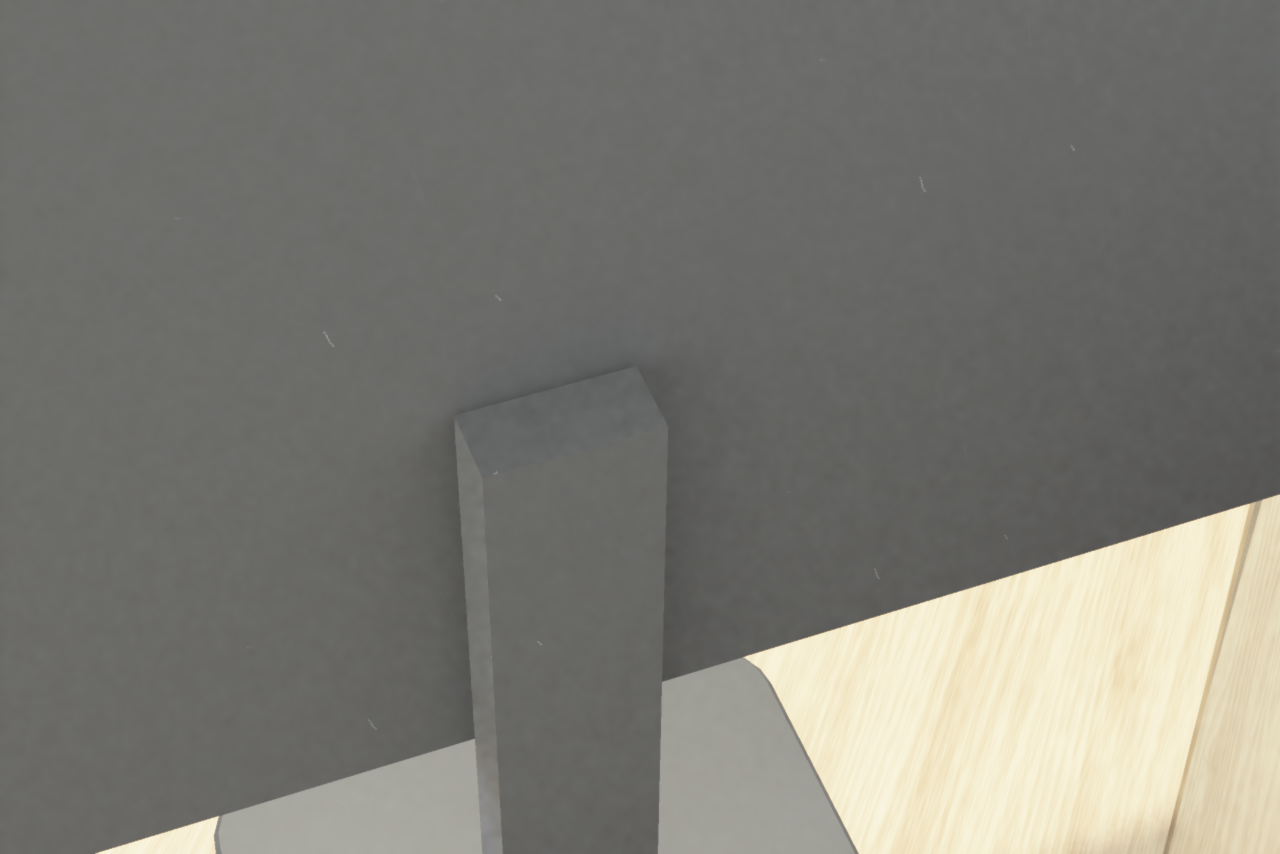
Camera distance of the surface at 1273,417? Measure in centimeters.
approx. 90.4 cm
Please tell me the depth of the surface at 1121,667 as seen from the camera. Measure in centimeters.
approx. 104.2 cm
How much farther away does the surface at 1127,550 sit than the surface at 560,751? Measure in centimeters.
approx. 23.9 cm
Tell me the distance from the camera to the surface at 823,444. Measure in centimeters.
approx. 82.3 cm
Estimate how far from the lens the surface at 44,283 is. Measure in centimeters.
approx. 66.1 cm
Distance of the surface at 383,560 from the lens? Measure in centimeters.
approx. 78.6 cm
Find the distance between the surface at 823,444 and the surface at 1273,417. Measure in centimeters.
approx. 17.8 cm
